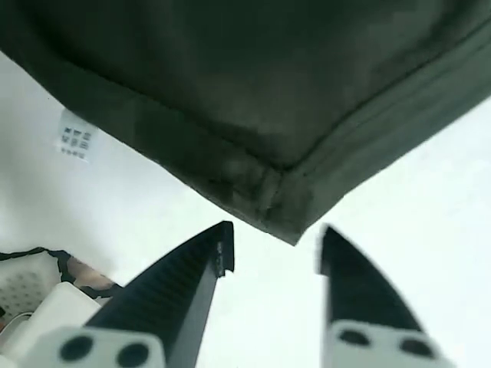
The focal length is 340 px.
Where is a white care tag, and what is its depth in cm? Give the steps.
Position in the image: (77, 134)
Edges: (59, 130), (94, 140)
Size in the image = √((94 - 59)² + (140 - 130)²) = 36 px
Actual size ≈ 1.8 cm
Depth = focal length · actual size / size in the image = 340 · 1.8 / 36 = 17.0 cm
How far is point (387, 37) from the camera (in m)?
0.130
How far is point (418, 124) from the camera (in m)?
0.142
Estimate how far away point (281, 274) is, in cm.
19.9
